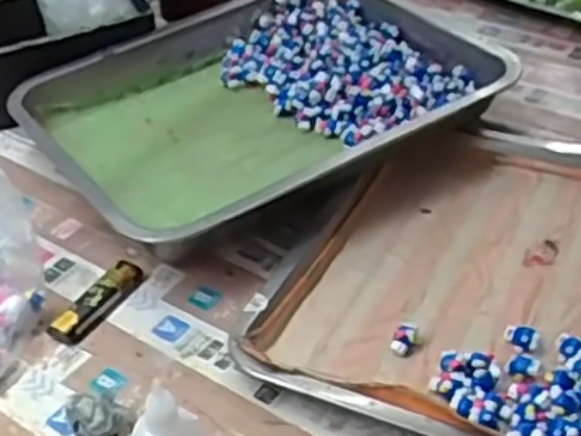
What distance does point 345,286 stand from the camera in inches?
22.20

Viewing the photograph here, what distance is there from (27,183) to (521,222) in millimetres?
373

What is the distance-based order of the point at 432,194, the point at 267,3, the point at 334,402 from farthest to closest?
1. the point at 267,3
2. the point at 432,194
3. the point at 334,402

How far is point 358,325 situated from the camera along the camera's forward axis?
539 mm

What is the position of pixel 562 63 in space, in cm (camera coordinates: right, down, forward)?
(22.5, -12.6, 74.5)

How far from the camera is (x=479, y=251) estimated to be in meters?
0.59

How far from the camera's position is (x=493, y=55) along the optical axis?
2.206ft

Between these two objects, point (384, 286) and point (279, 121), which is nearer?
point (384, 286)

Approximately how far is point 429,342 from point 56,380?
233mm

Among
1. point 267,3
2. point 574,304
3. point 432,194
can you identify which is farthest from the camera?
point 267,3

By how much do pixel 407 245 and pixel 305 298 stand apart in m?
0.09

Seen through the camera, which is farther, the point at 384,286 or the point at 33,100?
the point at 33,100

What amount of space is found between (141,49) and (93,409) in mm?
355

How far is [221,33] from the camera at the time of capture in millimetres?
749

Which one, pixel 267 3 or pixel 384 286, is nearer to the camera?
pixel 384 286

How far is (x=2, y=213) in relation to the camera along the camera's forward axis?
1.765 feet

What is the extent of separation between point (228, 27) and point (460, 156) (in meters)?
0.24

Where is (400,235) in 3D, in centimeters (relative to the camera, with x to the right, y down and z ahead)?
(7.7, 1.4, 60.8)

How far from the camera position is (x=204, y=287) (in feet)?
1.86

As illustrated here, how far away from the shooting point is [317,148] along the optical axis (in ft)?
2.14

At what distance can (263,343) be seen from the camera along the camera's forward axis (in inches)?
20.61

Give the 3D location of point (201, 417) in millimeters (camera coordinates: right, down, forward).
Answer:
(-52, 117, 479)

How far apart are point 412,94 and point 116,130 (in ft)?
0.78
